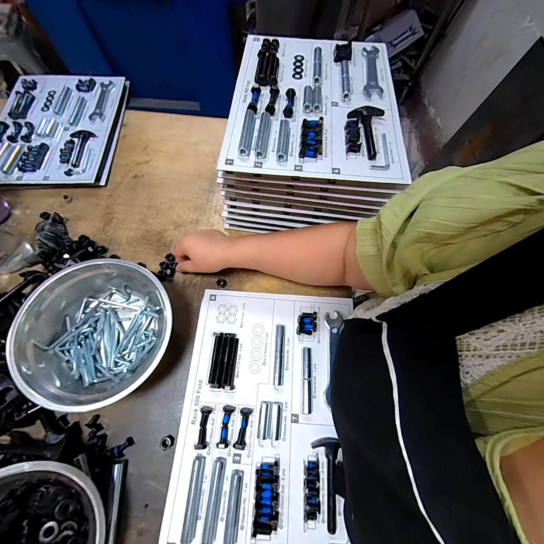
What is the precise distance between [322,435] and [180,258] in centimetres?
37.9

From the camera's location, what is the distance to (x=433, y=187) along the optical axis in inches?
9.00

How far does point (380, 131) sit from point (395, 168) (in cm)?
8.3

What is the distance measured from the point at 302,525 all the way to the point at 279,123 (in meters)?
0.59

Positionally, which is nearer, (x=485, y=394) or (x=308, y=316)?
(x=485, y=394)

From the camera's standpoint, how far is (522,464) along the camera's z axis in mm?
147

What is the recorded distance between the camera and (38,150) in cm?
54.5

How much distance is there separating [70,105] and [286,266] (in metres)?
0.72

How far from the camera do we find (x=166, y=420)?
373 millimetres

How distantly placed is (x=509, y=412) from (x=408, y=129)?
2.31 m

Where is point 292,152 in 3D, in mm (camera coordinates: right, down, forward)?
(31, -183, 369)

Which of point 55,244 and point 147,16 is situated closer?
point 55,244

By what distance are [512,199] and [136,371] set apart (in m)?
0.47

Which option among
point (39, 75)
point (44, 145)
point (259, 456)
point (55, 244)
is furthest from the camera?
point (39, 75)

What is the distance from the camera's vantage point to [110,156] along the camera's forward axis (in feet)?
1.88

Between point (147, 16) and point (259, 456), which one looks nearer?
point (259, 456)

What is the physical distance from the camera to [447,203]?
0.586 ft

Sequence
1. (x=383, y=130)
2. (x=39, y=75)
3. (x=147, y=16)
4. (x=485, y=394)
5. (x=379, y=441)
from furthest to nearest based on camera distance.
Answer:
(x=147, y=16) → (x=39, y=75) → (x=383, y=130) → (x=379, y=441) → (x=485, y=394)

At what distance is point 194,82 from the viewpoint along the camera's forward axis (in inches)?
56.57

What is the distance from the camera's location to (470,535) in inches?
5.53

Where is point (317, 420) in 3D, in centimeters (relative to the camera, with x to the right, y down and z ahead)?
(7.1, 23.2, 37.5)

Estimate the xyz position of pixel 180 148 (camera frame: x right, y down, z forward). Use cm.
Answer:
(-23.1, -31.2, 60.7)

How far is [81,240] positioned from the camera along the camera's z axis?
0.48 meters
